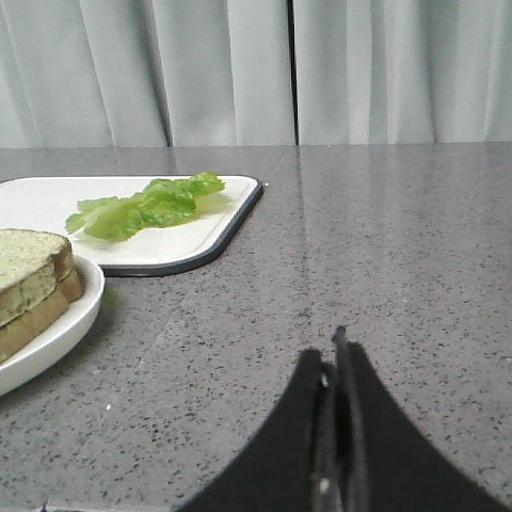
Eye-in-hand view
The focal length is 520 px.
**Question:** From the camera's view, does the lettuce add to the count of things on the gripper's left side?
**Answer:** yes

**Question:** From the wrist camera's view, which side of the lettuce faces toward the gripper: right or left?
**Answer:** right

